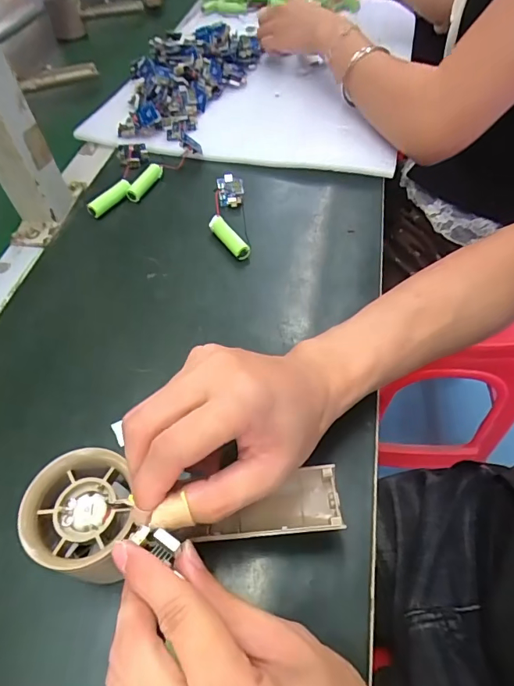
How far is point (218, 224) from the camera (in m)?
0.397
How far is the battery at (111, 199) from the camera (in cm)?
42.9
